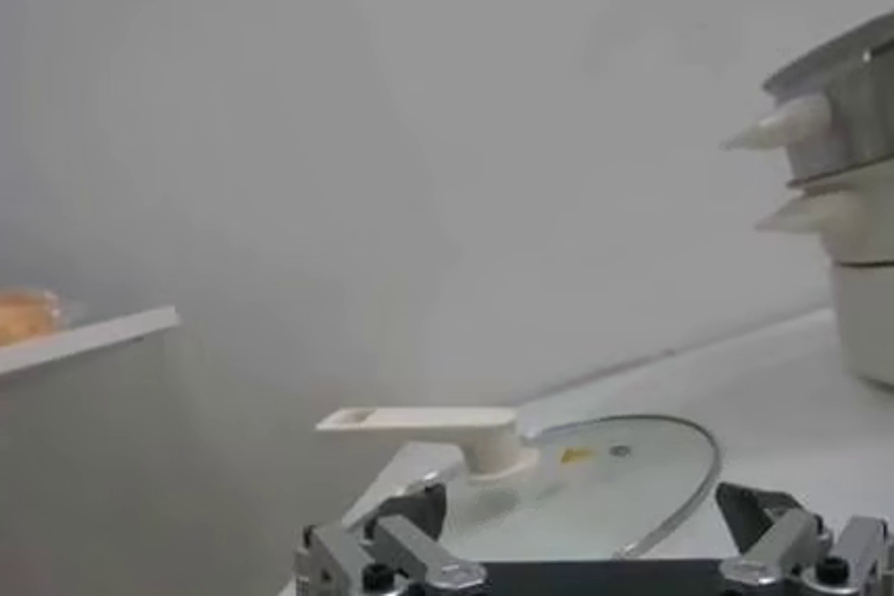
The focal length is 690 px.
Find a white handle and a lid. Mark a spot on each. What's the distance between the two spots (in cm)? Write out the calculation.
White handle: pixel (803, 117), depth: about 40.8 cm
Lid: pixel (617, 482), depth: about 43.4 cm
Difference across the image: about 24.8 cm
Depth difference = 43.4 - 40.8 = 2.6 cm
Total distance = sqrt(difference across the image^2 + depth difference^2) = sqrt(24.8^2 + 2.6^2) = 24.9 cm
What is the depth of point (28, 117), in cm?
81.0
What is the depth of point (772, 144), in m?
0.432
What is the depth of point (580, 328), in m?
0.789
